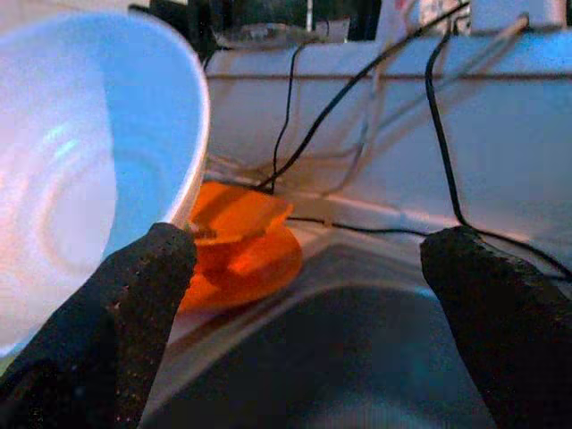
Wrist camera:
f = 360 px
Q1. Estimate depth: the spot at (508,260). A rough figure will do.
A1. ~8 centimeters

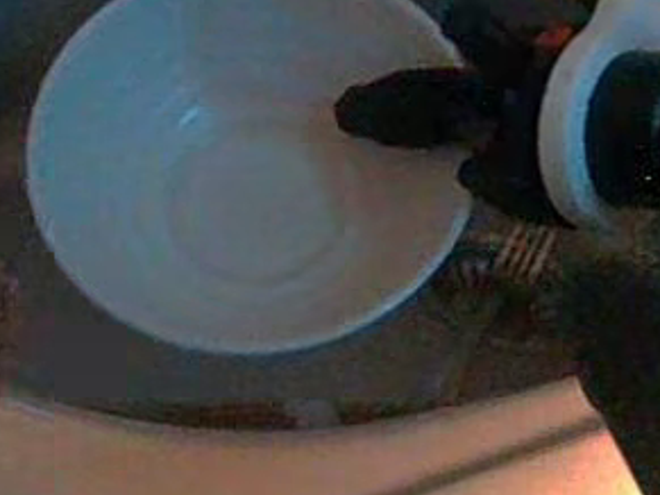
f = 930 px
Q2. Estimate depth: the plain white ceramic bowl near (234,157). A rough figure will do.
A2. ~35 centimeters

